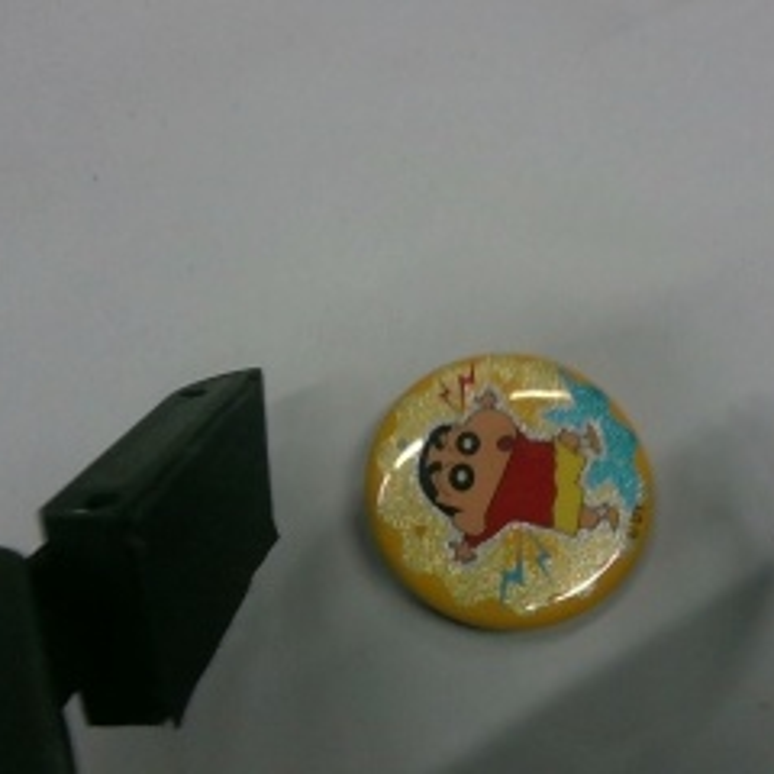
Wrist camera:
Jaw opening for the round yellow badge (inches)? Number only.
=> 1.7
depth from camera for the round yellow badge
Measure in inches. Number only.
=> 4.4
